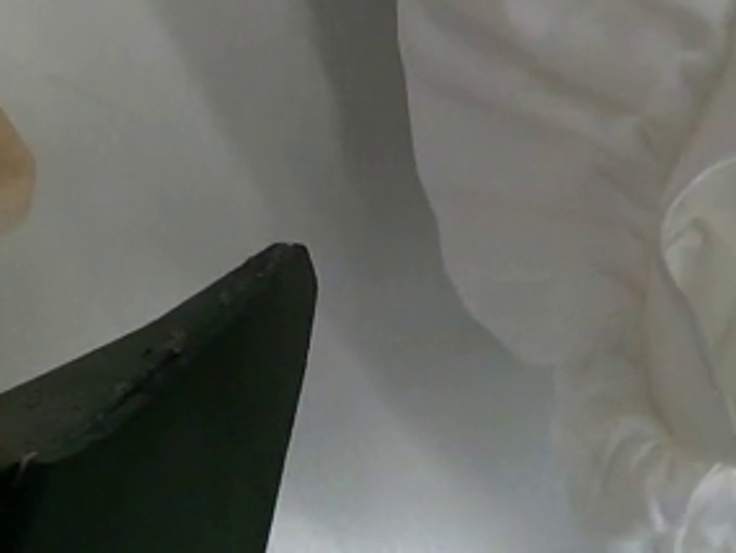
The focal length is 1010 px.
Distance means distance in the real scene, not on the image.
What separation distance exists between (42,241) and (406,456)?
0.357 feet

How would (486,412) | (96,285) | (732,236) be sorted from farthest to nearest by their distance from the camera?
(486,412) > (96,285) > (732,236)

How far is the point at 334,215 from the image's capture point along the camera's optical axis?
28.6 centimetres

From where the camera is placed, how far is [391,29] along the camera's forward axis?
30.0 centimetres

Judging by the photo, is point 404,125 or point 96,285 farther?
point 404,125

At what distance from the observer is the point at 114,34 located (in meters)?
0.272

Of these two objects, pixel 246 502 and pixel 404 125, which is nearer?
pixel 246 502

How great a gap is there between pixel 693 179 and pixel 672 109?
0.072ft

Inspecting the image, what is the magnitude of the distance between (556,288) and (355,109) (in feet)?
0.372

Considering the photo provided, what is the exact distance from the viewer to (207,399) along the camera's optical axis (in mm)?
110

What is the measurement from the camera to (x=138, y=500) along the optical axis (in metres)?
0.094

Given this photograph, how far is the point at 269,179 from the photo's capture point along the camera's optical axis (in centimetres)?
28.1

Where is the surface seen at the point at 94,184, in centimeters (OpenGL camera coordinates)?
(-6.8, 2.4, -26.5)

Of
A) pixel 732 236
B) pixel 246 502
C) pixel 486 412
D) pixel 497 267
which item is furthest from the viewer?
pixel 486 412

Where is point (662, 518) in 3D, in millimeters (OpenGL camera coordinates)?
(52, -43, -179)

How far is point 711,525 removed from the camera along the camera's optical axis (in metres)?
0.179

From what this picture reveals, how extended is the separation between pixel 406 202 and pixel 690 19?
0.135 meters

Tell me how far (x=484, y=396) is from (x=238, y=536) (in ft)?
0.580

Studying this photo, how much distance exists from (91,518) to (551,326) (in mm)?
133

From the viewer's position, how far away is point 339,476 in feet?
0.907

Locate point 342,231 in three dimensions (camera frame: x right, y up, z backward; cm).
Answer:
(-0.7, 1.4, -28.6)

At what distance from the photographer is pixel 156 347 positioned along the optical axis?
10.7 cm

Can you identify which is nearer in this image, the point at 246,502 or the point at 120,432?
the point at 120,432
